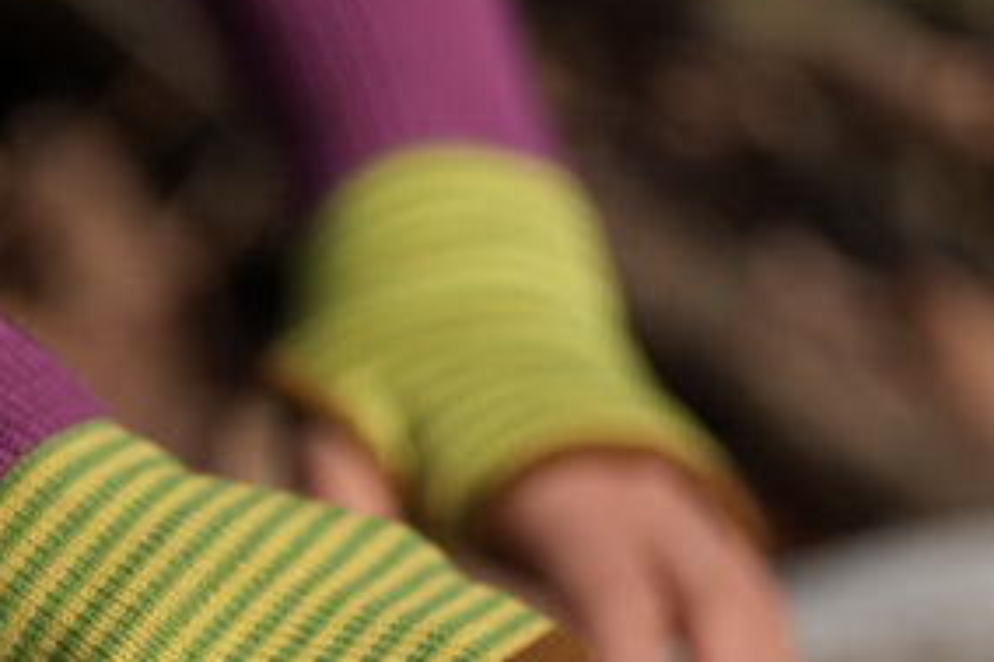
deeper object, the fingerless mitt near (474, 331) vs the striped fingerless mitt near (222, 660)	the fingerless mitt
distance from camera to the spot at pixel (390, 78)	771 millimeters
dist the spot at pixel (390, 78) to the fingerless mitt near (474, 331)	84 millimeters
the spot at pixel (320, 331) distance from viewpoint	760 millimeters
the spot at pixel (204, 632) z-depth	552 millimeters
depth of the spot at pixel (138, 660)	549 millimeters
